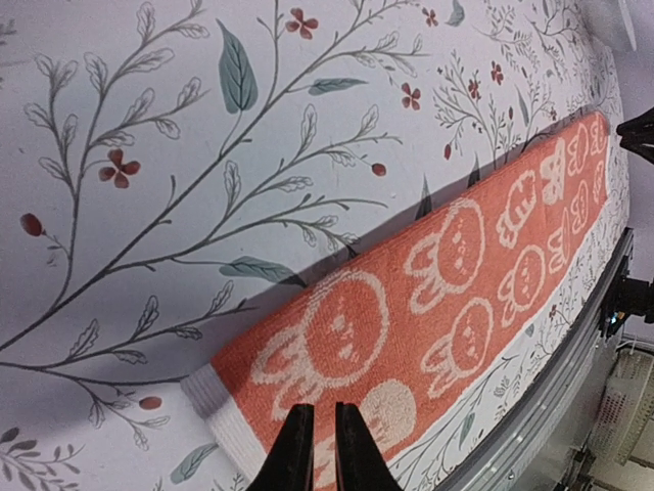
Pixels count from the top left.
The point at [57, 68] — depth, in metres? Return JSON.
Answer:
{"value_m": 0.076}
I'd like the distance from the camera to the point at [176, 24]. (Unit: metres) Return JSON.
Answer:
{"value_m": 0.094}
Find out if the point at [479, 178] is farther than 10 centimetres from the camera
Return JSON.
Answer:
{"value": true}
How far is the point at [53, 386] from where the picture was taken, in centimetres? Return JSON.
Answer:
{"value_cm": 8.4}
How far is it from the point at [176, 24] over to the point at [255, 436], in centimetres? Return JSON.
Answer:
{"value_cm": 15.5}
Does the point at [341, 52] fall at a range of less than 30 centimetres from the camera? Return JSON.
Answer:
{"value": true}
